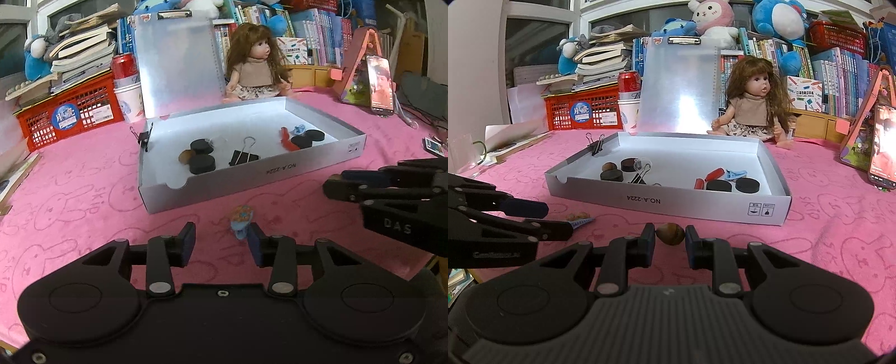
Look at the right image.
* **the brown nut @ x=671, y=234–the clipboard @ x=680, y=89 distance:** 0.495 m
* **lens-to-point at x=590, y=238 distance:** 0.188 m
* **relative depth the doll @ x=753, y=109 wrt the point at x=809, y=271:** 0.421 m
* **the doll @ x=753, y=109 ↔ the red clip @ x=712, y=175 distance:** 0.295 m
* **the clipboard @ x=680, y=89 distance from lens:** 0.548 m
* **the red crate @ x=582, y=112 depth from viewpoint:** 0.679 m
